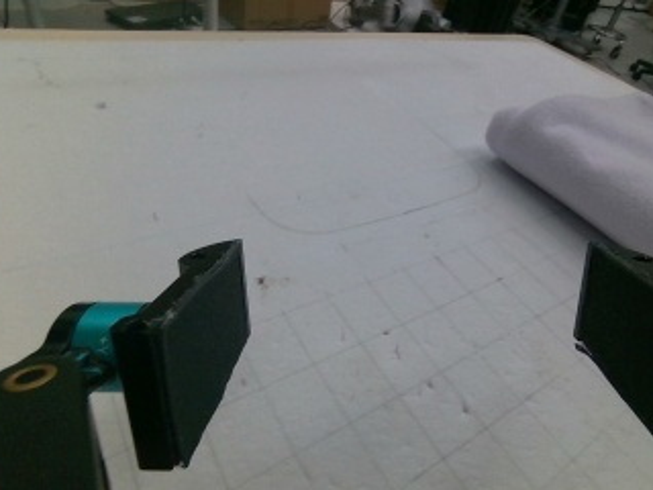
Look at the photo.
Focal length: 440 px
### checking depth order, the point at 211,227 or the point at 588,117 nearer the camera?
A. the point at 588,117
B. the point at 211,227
B

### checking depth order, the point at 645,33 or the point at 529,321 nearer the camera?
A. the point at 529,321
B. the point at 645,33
A

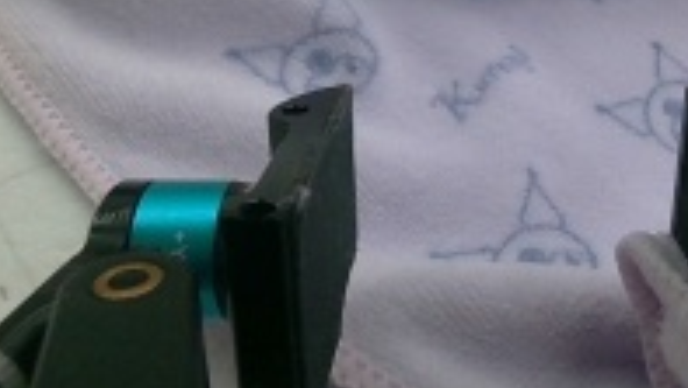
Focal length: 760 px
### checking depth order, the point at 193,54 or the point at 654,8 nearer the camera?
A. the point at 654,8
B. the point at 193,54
B

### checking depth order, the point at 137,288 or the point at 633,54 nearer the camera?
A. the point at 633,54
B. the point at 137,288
B

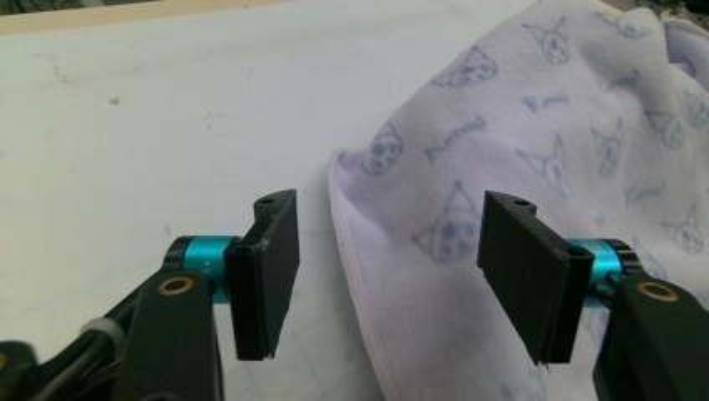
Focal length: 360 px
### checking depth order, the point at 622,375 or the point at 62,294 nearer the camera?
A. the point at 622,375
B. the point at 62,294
A

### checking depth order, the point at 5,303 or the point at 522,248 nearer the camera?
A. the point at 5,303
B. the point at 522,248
B

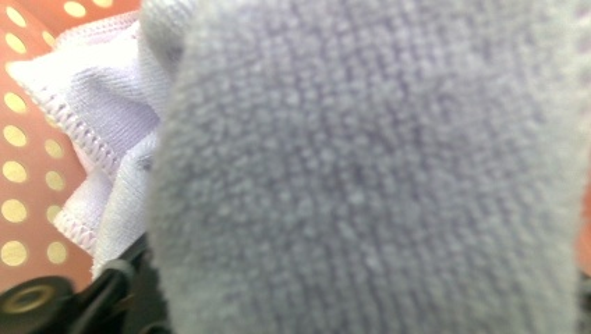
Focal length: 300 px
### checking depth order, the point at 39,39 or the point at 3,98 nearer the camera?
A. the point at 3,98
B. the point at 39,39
A

